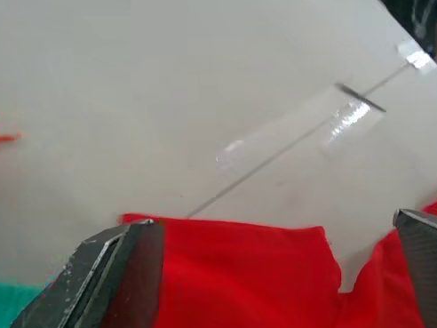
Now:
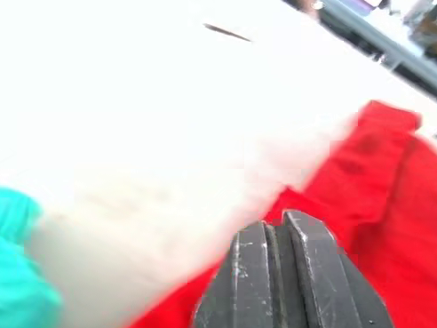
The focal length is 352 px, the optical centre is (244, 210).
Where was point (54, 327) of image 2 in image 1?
out of view
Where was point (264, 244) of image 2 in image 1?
on the gripper
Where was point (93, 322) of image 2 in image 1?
out of view
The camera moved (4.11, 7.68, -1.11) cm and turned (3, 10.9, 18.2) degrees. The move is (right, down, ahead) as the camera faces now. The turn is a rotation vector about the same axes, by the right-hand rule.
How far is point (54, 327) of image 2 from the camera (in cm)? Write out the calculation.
Same point in image 1: out of view, so can't triangulate
Estimated depth ≈ 12.0 cm
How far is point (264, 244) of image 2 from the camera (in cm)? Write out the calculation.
Same point in image 1: it moves with the camera, so can't triangulate
Estimated depth ≈ 7.3 cm
